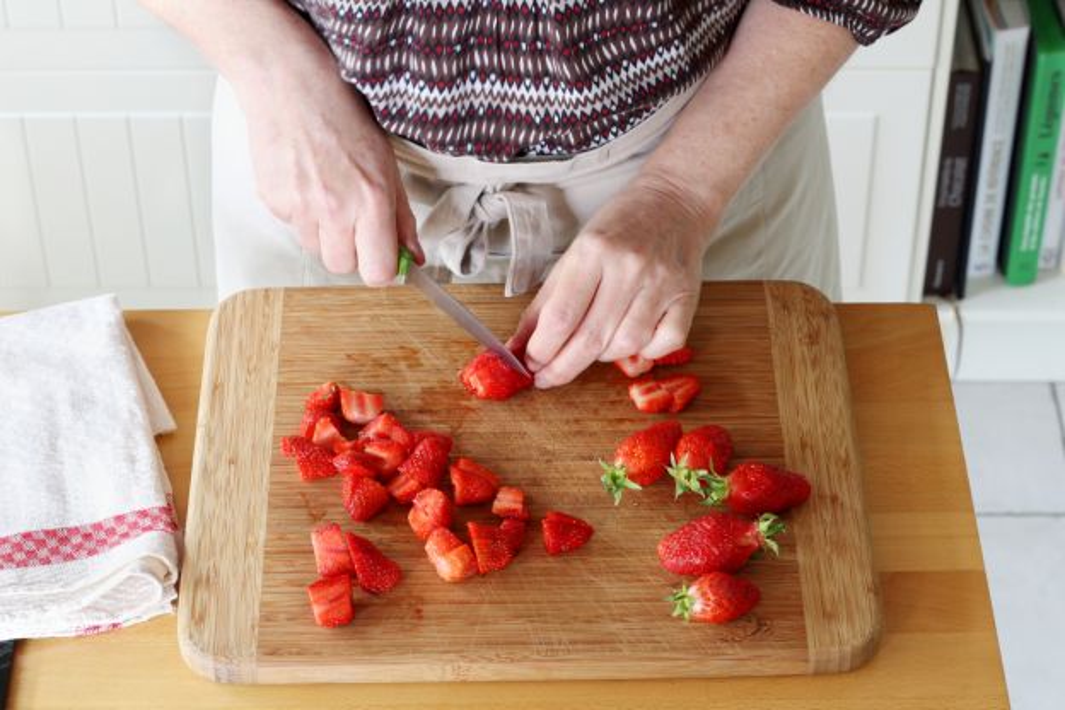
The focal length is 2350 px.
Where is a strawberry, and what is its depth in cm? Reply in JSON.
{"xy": [717, 543], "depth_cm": 122.9}
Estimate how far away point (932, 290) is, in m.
2.100
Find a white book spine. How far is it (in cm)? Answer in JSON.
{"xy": [997, 149], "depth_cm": 197.0}
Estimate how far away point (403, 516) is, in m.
1.268
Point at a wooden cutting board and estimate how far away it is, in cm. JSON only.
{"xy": [538, 456], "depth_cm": 129.2}
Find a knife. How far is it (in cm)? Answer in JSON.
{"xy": [454, 309], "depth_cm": 133.3}
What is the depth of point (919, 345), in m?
1.377
